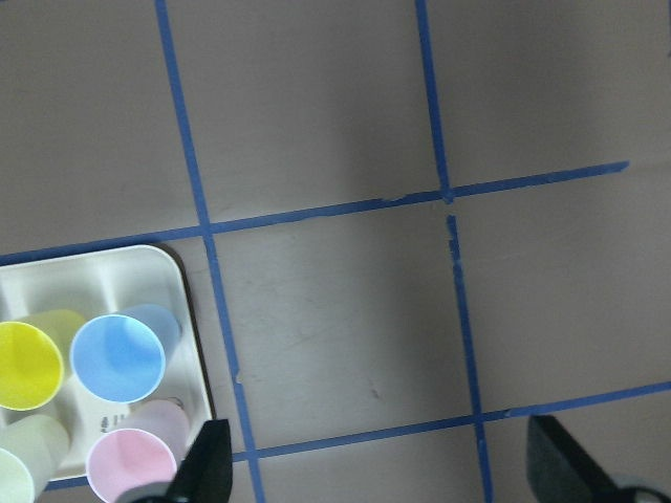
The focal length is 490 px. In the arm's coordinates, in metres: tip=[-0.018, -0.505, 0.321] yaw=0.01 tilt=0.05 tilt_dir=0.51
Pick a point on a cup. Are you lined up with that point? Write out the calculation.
Cup: pixel (28, 345)
Where the gripper would land: (339, 281)
Error right in the image ≈ -0.297 m
Error up in the image ≈ -0.049 m
Image right, in the arm's axes = (cos(yaw), sin(yaw)) = (cos(0.01), sin(0.01)) = (1.000, 0.010)
Image up, in the arm's axes = (-sin(yaw), cos(yaw)) = (-0.010, 1.000)
Move = error right × image right + error up × image up = -0.297 × (1.000, 0.010) + (-0.049) × (-0.010, 1.000) = (-0.297, -0.052) m
Goal = tip + move = (-0.018, -0.505) + (-0.297, -0.052) = (-0.315, -0.557) m
Distance to move = √((-0.297)² + (-0.052)²) = 0.302 m
Lined up (within 0.02 m)? 0.302 ≥ 0.02, so no
